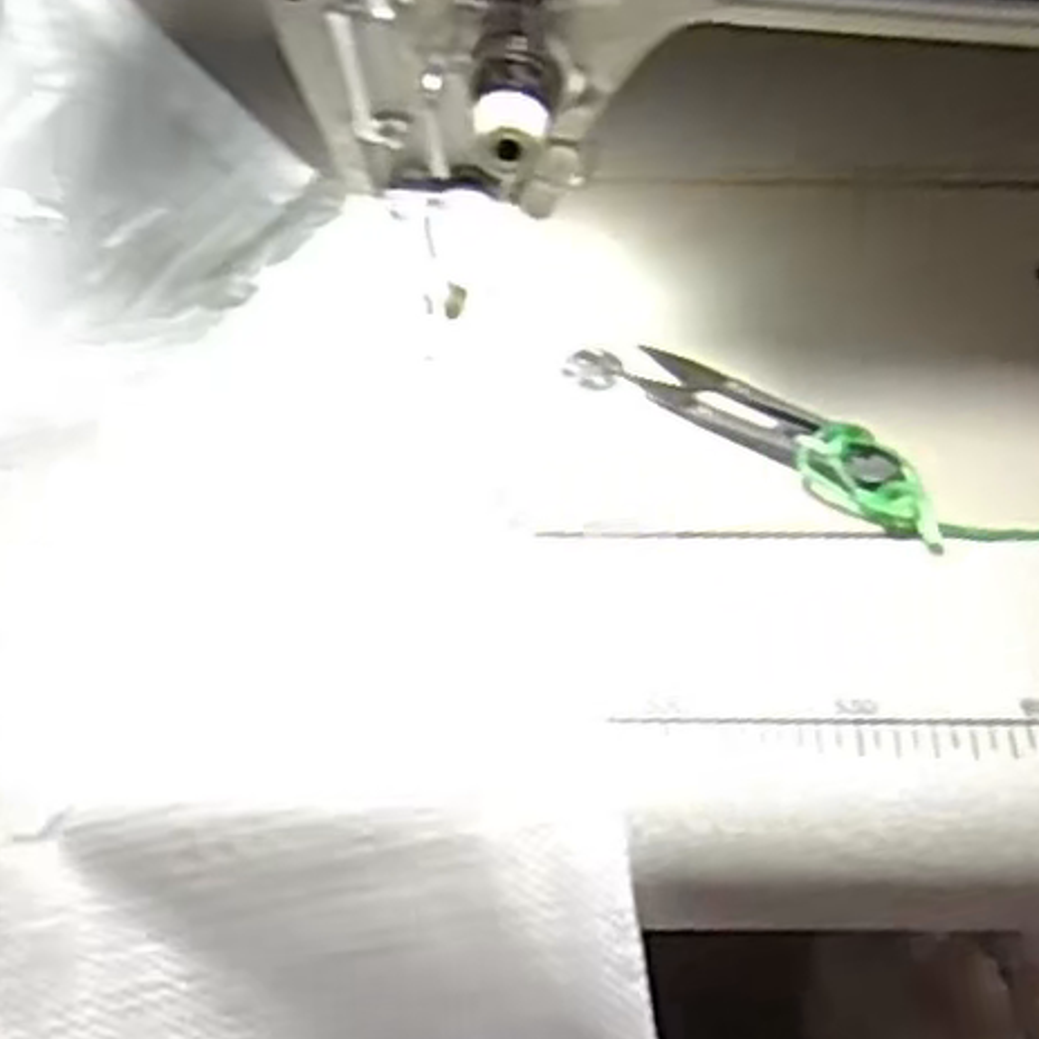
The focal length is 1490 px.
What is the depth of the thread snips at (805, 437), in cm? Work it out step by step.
Edge pixels: (640, 348), (939, 523)
Real span ≈ 10.6 cm
Apparent span = √((939 - 640)² + (523 - 348)²) = 346 px
Distance from the camera = focal length × real span / apparent span = 1490 × 10.6 / 346 = 45.6 cm
